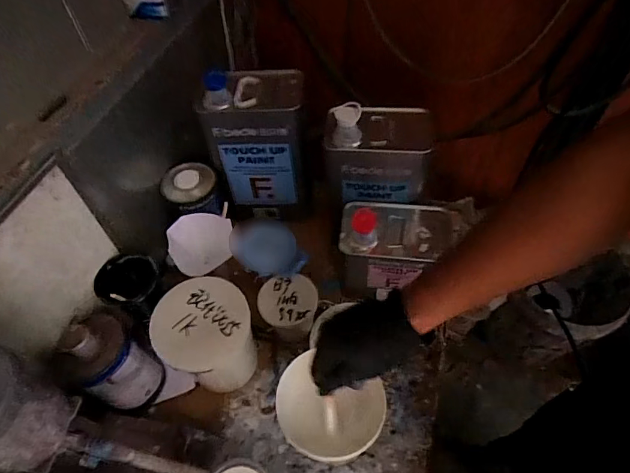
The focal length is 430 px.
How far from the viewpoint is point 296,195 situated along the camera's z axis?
2.847 ft

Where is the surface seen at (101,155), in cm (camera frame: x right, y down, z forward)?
(-37.5, -14.3, 76.1)

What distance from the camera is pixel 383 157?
682mm

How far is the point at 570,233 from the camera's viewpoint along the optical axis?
0.354 metres

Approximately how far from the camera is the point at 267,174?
0.836 metres

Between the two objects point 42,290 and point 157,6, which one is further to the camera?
point 157,6

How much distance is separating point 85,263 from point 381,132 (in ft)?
1.671

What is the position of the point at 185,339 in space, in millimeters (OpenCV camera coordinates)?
(-184, 146, 613)

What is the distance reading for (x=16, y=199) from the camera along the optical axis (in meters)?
0.539

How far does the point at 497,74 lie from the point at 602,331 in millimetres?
664

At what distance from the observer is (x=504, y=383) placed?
4.249 ft

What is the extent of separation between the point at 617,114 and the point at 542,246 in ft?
2.439

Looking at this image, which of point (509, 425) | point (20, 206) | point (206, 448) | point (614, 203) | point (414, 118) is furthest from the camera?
point (509, 425)

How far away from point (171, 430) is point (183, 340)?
0.163 m

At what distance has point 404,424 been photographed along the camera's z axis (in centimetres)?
66.4

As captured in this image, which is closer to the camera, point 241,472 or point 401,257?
point 241,472

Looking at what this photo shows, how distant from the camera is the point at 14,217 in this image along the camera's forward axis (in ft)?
1.775

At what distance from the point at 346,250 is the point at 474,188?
2.051 ft

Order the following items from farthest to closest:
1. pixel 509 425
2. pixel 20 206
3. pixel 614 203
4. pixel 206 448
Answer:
pixel 509 425
pixel 206 448
pixel 20 206
pixel 614 203

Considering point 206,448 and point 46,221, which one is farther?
point 206,448

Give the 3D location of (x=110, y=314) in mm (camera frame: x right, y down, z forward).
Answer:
(-325, 124, 687)

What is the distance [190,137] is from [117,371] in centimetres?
47.1

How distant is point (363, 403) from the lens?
0.563 meters
